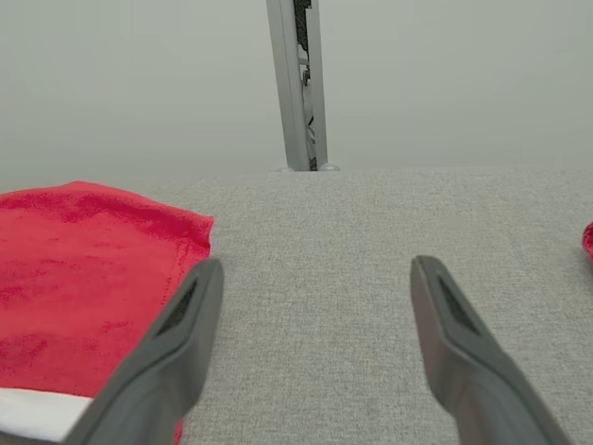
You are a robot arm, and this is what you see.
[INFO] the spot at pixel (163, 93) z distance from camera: 714 mm.
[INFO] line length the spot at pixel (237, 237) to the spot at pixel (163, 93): 463 mm.
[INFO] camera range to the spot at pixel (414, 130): 709 mm.
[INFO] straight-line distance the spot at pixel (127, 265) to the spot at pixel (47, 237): 50 mm.
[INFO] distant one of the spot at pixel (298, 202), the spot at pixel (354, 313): The spot at pixel (298, 202).
